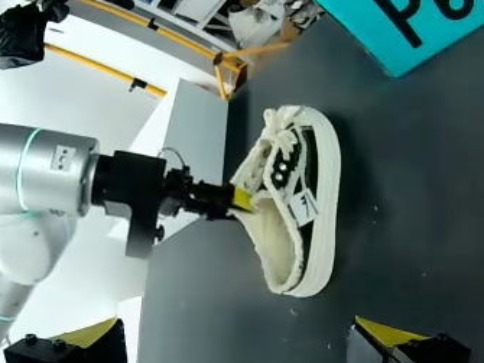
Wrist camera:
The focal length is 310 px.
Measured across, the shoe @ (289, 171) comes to 0.103 meters.
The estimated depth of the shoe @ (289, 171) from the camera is 0.342 meters.
